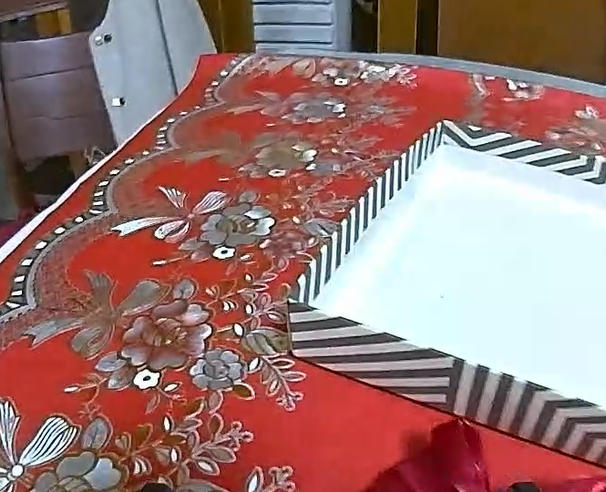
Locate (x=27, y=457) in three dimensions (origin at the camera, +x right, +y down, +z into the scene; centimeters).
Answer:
(-13.0, 9.2, 22.5)

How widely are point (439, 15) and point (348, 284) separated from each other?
0.892 meters

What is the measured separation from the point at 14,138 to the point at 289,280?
96.6 centimetres

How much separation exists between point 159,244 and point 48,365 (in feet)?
0.366

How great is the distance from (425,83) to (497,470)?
17.57 inches

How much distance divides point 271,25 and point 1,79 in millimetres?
581

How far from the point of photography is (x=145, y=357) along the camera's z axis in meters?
0.273

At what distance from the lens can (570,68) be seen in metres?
0.950

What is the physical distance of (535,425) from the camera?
20.6 cm

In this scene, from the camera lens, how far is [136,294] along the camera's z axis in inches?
12.40

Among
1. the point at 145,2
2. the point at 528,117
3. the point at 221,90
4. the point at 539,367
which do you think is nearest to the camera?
the point at 539,367

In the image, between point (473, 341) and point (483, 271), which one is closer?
point (473, 341)

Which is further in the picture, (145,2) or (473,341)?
(145,2)

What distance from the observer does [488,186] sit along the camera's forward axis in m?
0.385

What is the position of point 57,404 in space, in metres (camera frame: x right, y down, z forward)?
(-0.122, 0.074, 0.250)

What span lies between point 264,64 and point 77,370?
1.443 ft

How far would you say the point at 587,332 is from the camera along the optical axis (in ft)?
0.872

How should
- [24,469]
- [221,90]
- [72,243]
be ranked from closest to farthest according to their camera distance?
[24,469], [72,243], [221,90]

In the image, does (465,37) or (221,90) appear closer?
(221,90)

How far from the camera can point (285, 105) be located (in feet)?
1.751

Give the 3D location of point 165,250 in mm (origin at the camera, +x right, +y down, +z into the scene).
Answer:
(-87, 1, 348)

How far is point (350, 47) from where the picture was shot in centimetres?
127.2

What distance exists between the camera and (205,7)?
113.4cm
